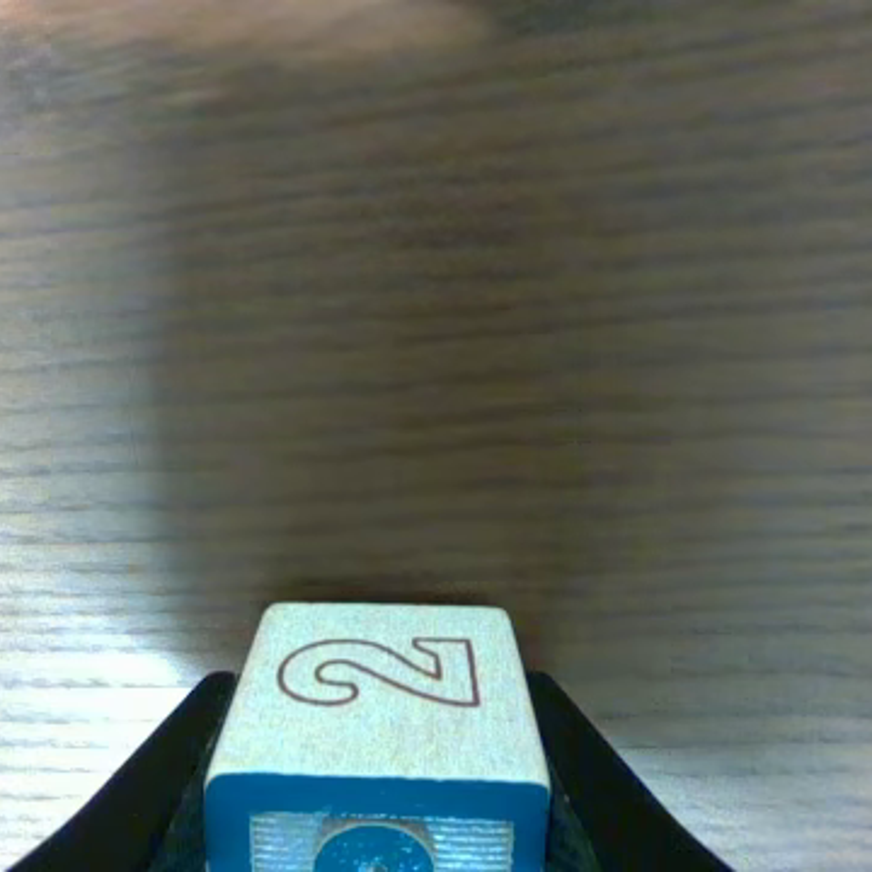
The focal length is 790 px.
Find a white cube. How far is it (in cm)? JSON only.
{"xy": [379, 773], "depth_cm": 6.6}
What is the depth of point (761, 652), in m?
0.095
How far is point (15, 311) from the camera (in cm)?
9.4
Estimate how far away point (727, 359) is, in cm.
8.6
